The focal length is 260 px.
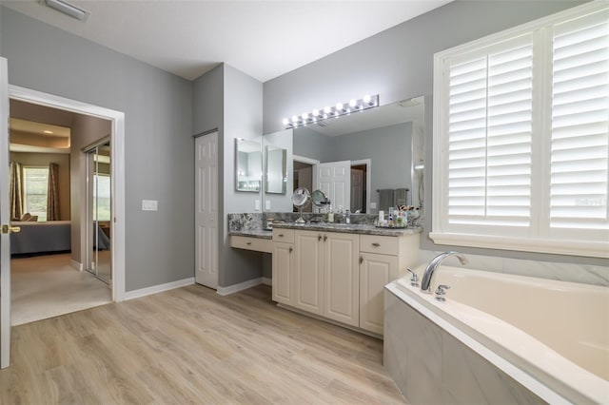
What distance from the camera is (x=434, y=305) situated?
1.30 m

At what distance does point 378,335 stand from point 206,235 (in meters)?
2.42

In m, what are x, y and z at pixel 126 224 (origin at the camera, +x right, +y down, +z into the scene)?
(-2.03, 0.25, 2.92)

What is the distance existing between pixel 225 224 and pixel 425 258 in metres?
2.23

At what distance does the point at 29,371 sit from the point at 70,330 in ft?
1.94

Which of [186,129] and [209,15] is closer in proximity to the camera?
[209,15]

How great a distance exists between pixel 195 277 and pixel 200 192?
3.85 feet

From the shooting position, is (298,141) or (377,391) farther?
(298,141)

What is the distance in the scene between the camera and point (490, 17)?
1954 mm

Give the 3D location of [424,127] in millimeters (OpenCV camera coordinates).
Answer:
(1057, -656, 2252)

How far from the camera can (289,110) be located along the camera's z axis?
3.28m

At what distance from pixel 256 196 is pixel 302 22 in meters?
2.05

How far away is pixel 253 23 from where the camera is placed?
239cm

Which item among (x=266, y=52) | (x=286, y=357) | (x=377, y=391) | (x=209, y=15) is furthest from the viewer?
(x=266, y=52)

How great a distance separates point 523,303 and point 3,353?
336 cm

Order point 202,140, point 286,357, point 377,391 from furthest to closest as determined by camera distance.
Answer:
1. point 202,140
2. point 286,357
3. point 377,391

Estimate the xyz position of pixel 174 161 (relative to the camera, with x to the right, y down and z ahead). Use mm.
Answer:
(-1711, -545, 3379)

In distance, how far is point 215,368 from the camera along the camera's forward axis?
1.70m

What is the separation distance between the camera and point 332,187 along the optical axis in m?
2.89

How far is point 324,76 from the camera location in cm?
296

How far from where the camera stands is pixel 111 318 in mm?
2439

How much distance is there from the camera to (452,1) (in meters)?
2.11
